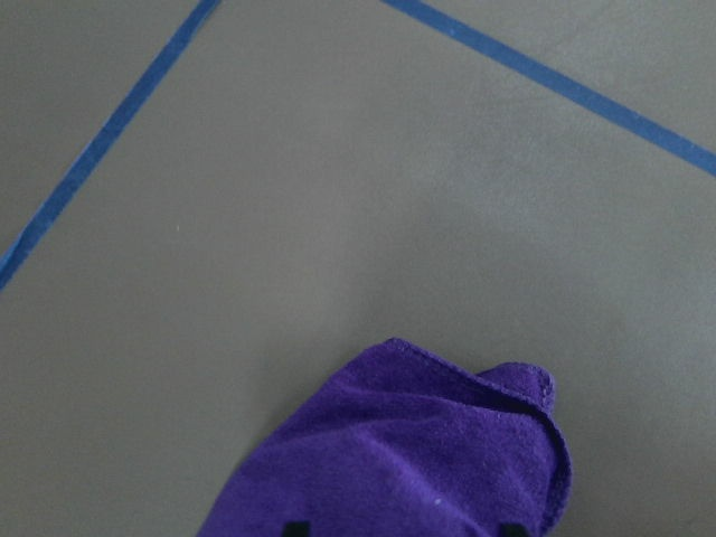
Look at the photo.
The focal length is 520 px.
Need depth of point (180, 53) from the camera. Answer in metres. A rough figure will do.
0.26 metres
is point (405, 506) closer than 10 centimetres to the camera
no
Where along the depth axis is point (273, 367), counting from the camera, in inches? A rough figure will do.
9 inches
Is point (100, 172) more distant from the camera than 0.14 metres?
yes
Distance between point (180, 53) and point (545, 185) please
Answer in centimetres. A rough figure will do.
19 centimetres
